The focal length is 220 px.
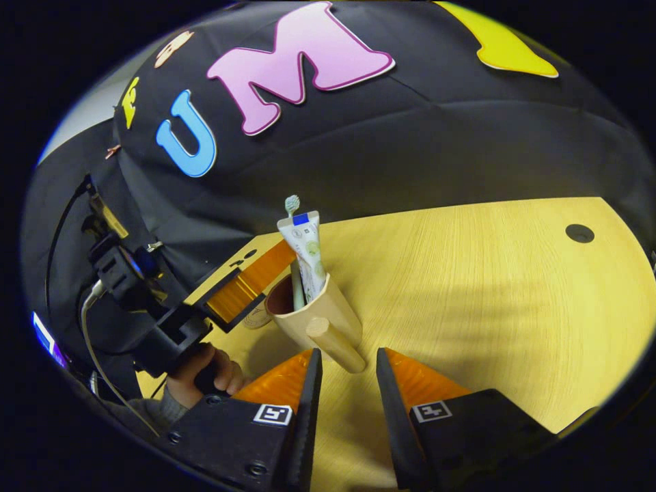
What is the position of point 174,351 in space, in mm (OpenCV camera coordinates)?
(-122, 90, 121)

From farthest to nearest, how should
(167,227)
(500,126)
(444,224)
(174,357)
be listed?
(167,227) > (444,224) > (500,126) > (174,357)

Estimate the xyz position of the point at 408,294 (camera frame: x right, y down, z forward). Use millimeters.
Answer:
(101, 70, 259)

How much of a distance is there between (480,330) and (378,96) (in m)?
0.396

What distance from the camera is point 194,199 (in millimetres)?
720

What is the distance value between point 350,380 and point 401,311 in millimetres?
109

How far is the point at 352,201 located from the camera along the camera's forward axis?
0.498 m

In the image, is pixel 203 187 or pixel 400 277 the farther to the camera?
pixel 203 187

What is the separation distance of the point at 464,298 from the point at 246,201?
0.631 m

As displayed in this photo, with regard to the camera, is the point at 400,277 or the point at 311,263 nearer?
the point at 311,263

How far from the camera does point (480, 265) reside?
237 mm

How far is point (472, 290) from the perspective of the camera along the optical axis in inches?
8.33

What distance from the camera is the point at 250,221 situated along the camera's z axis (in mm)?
731

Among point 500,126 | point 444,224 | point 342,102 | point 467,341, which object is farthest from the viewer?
point 444,224

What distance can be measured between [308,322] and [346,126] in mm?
361

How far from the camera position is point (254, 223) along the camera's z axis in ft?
2.417

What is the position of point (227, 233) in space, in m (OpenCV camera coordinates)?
(-0.432, -0.063, 0.876)

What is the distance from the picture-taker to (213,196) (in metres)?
0.668

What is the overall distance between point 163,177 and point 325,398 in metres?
0.987

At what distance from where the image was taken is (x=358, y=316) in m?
0.265

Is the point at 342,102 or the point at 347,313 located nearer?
the point at 347,313

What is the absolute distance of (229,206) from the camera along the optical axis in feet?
2.255

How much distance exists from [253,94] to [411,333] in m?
0.536
